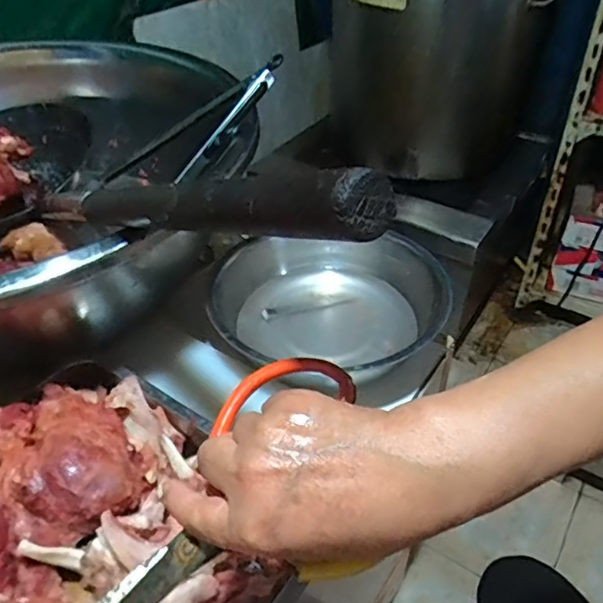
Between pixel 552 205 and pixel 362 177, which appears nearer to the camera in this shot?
pixel 362 177

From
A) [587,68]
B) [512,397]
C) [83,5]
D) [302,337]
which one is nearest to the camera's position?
[512,397]

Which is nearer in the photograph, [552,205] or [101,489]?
[101,489]

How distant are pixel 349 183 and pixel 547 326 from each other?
5.916 ft

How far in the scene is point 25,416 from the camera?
495 mm

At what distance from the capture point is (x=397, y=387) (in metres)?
0.72

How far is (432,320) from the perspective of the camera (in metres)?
0.67

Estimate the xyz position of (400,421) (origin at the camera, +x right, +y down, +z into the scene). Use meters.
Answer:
(0.048, 0.058, 0.272)

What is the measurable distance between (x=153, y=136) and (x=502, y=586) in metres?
0.82

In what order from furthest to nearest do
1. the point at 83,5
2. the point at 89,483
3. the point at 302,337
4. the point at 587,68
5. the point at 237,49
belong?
the point at 237,49, the point at 587,68, the point at 83,5, the point at 302,337, the point at 89,483

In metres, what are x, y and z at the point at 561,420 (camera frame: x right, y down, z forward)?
(0.125, 0.057, 0.268)

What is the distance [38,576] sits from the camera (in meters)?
0.44

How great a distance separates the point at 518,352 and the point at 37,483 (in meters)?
1.60

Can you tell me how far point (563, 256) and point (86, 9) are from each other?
1.45m

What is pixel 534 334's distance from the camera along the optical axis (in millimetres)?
1860

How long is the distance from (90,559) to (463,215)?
1.29m

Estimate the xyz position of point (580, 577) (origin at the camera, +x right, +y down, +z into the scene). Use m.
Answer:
(0.579, 0.573, 1.162)

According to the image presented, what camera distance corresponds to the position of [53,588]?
44.5 cm

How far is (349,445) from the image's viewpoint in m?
0.27

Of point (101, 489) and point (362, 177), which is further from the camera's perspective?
point (101, 489)

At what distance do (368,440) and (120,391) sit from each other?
35.7 cm

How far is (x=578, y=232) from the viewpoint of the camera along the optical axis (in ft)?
5.51

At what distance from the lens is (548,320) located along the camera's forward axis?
6.102ft
